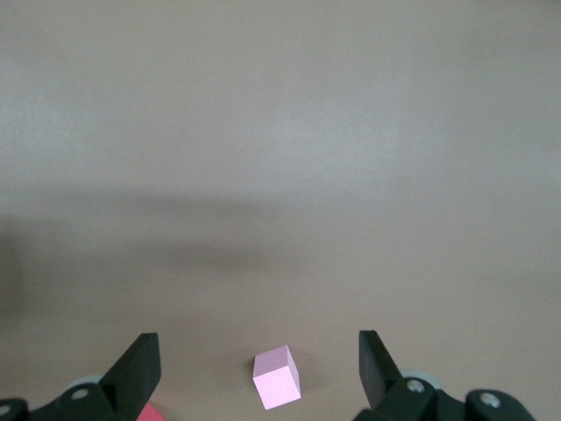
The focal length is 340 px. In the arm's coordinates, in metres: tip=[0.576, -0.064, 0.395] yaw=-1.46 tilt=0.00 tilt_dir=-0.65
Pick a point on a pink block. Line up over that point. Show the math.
Pink block: at (275, 373)
Spot straight below the gripper: (273, 221)
Error right in the picture ~ 0.003 m
Error up in the picture ~ -0.231 m
Picture right, in the arm's axes = (cos(yaw), sin(yaw)) = (cos(-1.46), sin(-1.46)) = (0.111, -0.994)
Picture up, in the arm's axes = (-sin(yaw), cos(yaw)) = (0.994, 0.111)
Move = error right * picture right + error up * picture up = 0.003 * (0.111, -0.994) + (-0.231) * (0.994, 0.111) = (-0.229, -0.029) m
Target = tip + move = (0.576, -0.064) + (-0.229, -0.029) = (0.347, -0.093) m
Length of the move = sqrt((-0.229)**2 + (-0.029)**2) = 0.231 m
Lined up before moving (within 0.02 m)? 0.231 >= 0.02, so no
